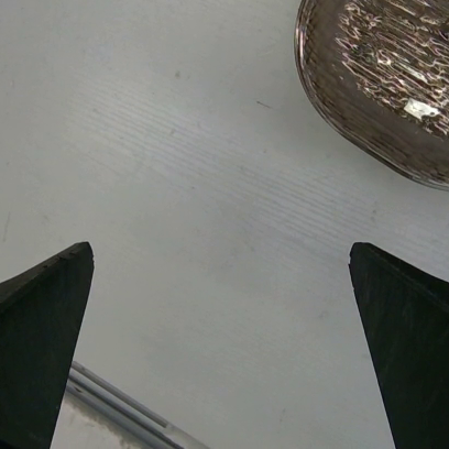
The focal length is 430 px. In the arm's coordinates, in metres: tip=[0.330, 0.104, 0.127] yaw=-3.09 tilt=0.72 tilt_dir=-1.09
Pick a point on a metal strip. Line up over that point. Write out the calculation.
Metal strip: at (151, 429)
Spot straight below the gripper: (294, 183)
Error right in the image ≈ -0.116 m
Error up in the image ≈ -0.219 m
Image right, in the arm's axes = (cos(yaw), sin(yaw)) = (cos(-3.09), sin(-3.09)) = (-0.999, -0.052)
Image up, in the arm's axes = (-sin(yaw), cos(yaw)) = (0.052, -0.999)
Move = error right · image right + error up · image up = -0.116 · (-0.999, -0.052) + (-0.219) · (0.052, -0.999) = (0.104, 0.225) m
New position = tip + move = (0.330, 0.104) + (0.104, 0.225) = (0.434, 0.329) m
Length of the move = √(0.104² + 0.225²) = 0.248 m
Lined up to begin with (within 0.02 m)? 0.248 ≥ 0.02, so no
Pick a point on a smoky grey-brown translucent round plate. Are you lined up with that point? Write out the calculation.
Smoky grey-brown translucent round plate: at (433, 41)
Spot straight below the gripper: (294, 183)
Error right in the image ≈ 0.072 m
Error up in the image ≈ 0.082 m
Image right, in the arm's axes = (cos(yaw), sin(yaw)) = (cos(-3.09), sin(-3.09)) = (-0.999, -0.052)
Image up, in the arm's axes = (-sin(yaw), cos(yaw)) = (0.052, -0.999)
Move = error right · image right + error up · image up = 0.072 · (-0.999, -0.052) + 0.082 · (0.052, -0.999) = (-0.068, -0.086) m
New position = tip + move = (0.330, 0.104) + (-0.068, -0.086) = (0.262, 0.018) m
Length of the move = √((-0.068)² + (-0.086)²) = 0.110 m
Lined up (within 0.02 m)? 0.110 ≥ 0.02, so no
